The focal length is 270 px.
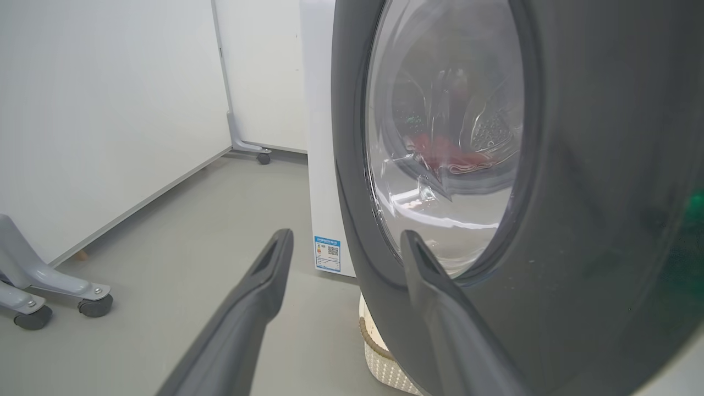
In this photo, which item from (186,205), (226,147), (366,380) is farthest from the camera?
(226,147)

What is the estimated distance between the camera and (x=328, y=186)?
54.2 cm

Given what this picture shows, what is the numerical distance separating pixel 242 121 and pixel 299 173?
35.8 centimetres

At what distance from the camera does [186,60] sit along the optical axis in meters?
0.905

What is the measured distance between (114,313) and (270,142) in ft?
2.838

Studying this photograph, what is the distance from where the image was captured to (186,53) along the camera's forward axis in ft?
2.936

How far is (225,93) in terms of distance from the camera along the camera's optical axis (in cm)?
114.2

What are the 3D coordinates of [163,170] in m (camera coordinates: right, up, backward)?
(-0.652, 0.151, -0.904)

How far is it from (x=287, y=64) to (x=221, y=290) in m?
0.845

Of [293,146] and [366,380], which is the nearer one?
[366,380]

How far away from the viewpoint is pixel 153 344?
20.73 inches

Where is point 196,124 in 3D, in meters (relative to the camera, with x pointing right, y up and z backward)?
(-0.601, 0.344, -1.008)

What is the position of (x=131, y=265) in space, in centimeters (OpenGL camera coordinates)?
(-59.9, -14.0, -70.3)

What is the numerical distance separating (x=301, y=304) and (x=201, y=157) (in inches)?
31.64

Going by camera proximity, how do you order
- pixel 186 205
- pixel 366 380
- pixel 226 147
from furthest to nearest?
pixel 226 147 → pixel 186 205 → pixel 366 380

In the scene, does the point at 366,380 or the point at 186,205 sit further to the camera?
the point at 186,205

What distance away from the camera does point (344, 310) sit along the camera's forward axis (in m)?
0.622

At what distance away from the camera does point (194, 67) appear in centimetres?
94.7

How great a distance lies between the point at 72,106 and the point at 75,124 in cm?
4.2

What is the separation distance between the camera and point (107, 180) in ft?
2.362

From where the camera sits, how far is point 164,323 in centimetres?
56.8

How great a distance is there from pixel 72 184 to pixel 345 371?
2.603ft

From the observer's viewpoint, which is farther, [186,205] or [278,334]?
[186,205]
